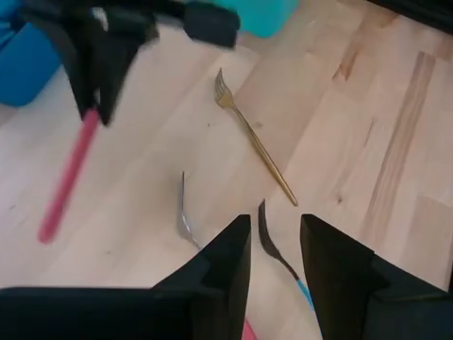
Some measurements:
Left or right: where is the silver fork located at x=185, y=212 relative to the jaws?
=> Easy: left.
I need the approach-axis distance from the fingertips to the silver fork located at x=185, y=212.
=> It's 166 mm.
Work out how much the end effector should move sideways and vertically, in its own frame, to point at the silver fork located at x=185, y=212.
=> It's 69 mm to the left and 81 mm down in the gripper's frame.
